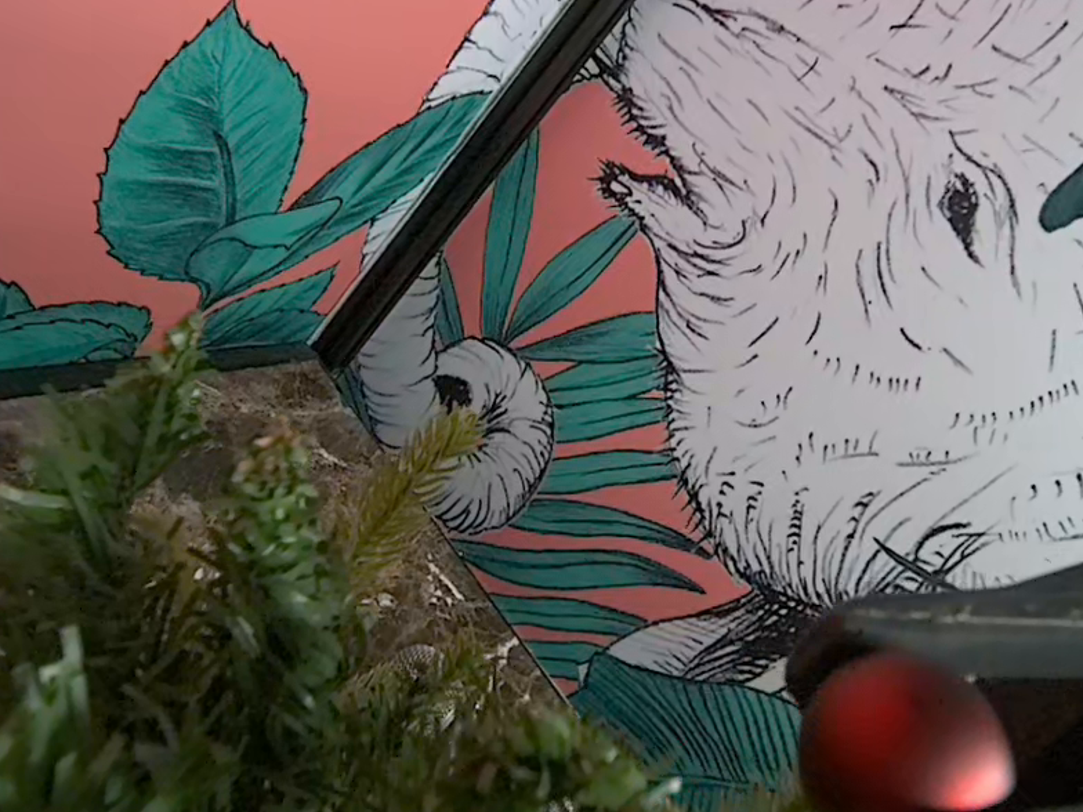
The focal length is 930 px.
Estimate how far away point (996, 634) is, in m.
0.129
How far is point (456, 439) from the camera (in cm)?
25.5
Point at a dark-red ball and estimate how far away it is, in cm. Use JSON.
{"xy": [902, 743], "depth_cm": 10.5}
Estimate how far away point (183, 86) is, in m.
0.558
